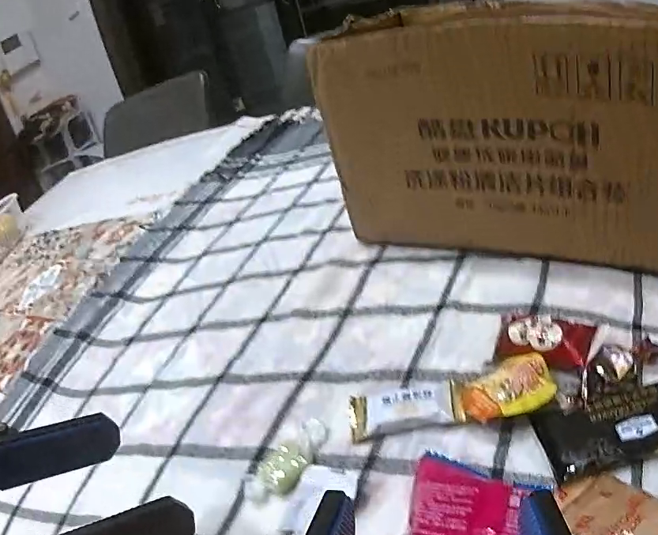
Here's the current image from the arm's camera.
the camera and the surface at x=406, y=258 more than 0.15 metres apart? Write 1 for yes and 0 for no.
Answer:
1
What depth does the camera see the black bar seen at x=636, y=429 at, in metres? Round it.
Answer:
0.17
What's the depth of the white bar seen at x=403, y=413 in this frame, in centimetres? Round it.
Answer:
22
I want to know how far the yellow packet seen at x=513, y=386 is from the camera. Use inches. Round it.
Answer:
8
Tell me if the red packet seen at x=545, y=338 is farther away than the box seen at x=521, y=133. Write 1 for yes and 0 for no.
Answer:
0
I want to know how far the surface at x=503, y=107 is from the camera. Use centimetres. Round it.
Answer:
24
